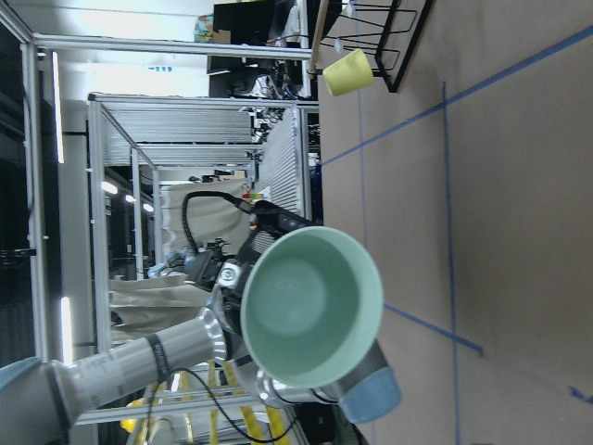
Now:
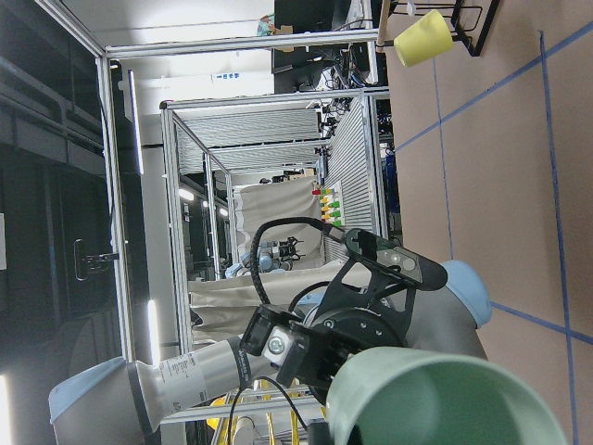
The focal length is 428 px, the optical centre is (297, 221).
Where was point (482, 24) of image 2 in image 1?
[399, 66]
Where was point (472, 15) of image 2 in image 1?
[391, 56]
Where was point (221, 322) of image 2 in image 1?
[143, 322]
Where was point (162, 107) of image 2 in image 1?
[90, 98]
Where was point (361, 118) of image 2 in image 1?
[293, 129]
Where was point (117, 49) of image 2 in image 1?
[45, 37]
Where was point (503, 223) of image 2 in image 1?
[408, 241]
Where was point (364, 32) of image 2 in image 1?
[299, 51]
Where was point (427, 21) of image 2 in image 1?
[352, 59]
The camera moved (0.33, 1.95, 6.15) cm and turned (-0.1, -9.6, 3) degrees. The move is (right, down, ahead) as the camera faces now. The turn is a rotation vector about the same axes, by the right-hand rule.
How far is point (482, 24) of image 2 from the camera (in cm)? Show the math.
In image 1: (399, 66)
Lens distortion: small
Corrected for the turn = (399, 66) rotated by (0.1, 9.6, -3) degrees = (470, 49)
Parallax in y = 49 - 24 = 25 px
Pixels from centre = 49 - 221 = -172 px
Depth = (focal length · move down - pixels from centre · move ahead) / parallax = (428 · 1.95 - (-172) · 6.15) / 25 = (834.6 - (-1057.8)) / 25 = 1892.4 / 25 = 75.7 cm
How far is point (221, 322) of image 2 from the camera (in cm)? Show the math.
In image 1: (143, 322)
Lens distortion: small
Corrected for the turn = (143, 322) rotated by (0.1, 9.6, -3) degrees = (225, 323)
Parallax in x = 225 - 221 = 4 px, too small to triangulate
Estimated depth ≈ 188.1 cm
